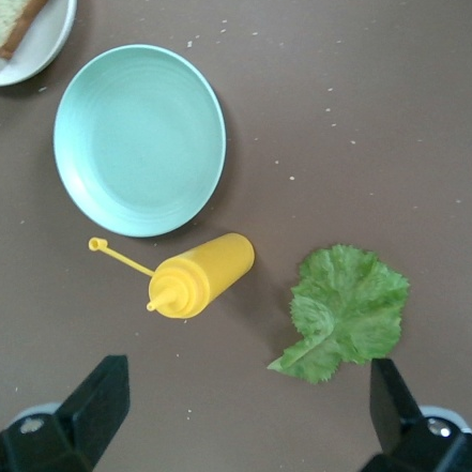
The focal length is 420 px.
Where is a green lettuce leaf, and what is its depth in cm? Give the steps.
Position in the image: (348, 301)
Edges: (325, 380), (365, 251)
Apparent size = sqrt((365 - 325)^2 + (380 - 251)^2) = 135 px
Physical size ≈ 14.2 cm
Distance from the camera = focal length * physical size / apparent size = 420 * 14.2 / 135 = 44.2 cm
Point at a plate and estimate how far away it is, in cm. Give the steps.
Position in the image: (141, 130)
Edges: (139, 45), (139, 236)
Apparent size = 236 - 45 = 191 px
Physical size ≈ 19.6 cm
Distance from the camera = focal length * physical size / apparent size = 420 * 19.6 / 191 = 43.1 cm
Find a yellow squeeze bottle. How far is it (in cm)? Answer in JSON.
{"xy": [188, 279], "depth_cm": 30.0}
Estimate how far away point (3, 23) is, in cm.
45.0
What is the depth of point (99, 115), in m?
0.455
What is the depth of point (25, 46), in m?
0.467
